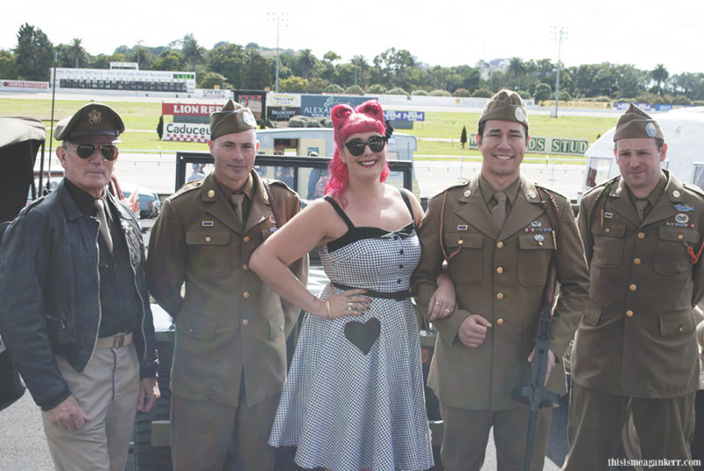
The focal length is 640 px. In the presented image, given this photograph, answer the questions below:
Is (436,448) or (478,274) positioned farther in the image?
(436,448)

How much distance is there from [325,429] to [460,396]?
63 centimetres

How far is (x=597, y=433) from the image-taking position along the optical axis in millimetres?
3404

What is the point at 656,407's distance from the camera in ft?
10.8

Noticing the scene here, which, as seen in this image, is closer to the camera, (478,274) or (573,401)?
(478,274)

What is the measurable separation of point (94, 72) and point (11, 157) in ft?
269

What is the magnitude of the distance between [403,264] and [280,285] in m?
0.55

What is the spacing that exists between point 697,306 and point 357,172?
8.66 ft

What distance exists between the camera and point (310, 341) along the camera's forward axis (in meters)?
2.91

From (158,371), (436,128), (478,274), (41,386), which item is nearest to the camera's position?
(41,386)

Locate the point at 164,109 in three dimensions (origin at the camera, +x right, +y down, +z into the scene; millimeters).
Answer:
(-12553, -8408, 42531)

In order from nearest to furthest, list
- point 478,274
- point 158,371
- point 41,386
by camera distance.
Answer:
point 41,386 → point 478,274 → point 158,371

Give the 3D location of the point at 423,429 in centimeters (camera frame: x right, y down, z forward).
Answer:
(32, 87, 286)

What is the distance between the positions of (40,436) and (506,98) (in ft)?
13.3

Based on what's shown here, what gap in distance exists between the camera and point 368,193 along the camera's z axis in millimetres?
2875

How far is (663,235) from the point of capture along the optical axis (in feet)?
10.8

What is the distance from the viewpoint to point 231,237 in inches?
119

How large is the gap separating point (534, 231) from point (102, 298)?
1.91 m

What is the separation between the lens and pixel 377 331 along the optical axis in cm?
282

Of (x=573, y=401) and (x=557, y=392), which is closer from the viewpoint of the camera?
(x=557, y=392)

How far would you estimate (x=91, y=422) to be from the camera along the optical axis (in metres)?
2.65

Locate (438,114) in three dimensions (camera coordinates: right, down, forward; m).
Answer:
(9.66, -13.43, 70.94)

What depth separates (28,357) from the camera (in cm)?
246
